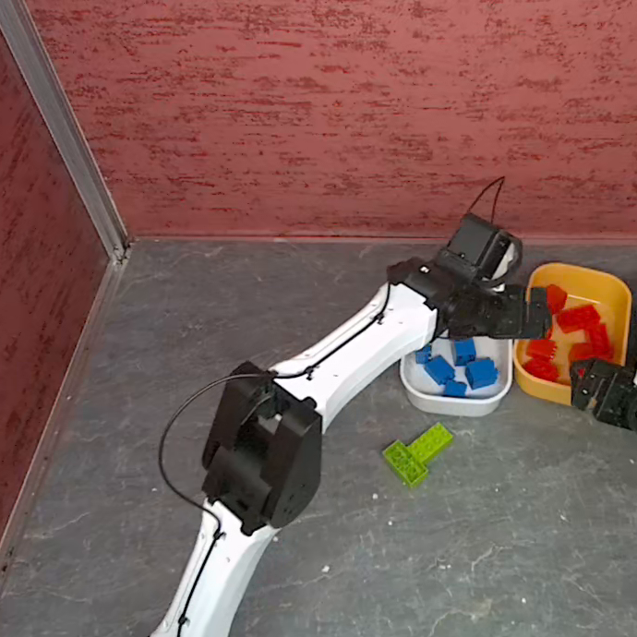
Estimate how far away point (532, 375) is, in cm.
98.1
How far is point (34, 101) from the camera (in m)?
1.010
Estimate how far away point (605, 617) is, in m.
0.833
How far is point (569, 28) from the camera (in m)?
0.946
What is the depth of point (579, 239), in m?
1.276
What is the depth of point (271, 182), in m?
1.166
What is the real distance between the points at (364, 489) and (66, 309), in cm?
58.9
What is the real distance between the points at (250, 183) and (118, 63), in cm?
27.5
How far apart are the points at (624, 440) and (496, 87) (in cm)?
56.5
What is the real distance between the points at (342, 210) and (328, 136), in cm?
17.0
